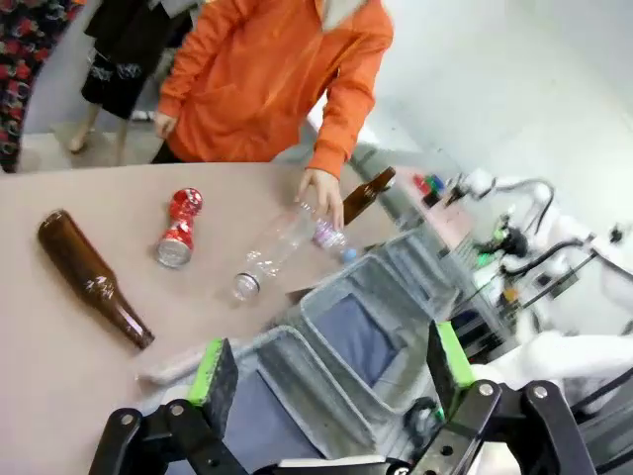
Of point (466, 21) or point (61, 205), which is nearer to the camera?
point (61, 205)

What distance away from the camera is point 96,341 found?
34.7 cm

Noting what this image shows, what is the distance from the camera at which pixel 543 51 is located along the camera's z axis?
230.2cm

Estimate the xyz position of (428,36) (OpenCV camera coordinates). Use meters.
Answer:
(0.887, -1.650, 2.442)

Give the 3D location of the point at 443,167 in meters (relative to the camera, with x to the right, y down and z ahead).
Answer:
(1.129, -0.674, 3.039)

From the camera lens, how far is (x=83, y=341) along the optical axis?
13.22 inches

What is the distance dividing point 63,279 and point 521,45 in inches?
133.15

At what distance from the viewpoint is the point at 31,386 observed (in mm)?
262

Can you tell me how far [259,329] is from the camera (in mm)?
531

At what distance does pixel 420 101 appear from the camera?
299.0 centimetres

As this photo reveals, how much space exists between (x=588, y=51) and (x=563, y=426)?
3.350m

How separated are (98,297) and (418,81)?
10.607 ft

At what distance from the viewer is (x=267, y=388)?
1.542ft

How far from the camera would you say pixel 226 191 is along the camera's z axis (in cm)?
67.8

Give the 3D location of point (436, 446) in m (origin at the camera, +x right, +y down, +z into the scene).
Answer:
(0.029, 0.050, 0.075)

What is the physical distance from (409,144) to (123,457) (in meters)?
2.788

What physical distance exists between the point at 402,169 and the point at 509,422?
211.8 centimetres

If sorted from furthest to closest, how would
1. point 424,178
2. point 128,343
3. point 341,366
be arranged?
point 424,178
point 341,366
point 128,343

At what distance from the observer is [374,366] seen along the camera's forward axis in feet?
2.104

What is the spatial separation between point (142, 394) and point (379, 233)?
80.7cm

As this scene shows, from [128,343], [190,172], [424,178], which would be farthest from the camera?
[424,178]

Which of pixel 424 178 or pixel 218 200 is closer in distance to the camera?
pixel 218 200

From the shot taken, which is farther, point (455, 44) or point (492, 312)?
point (455, 44)
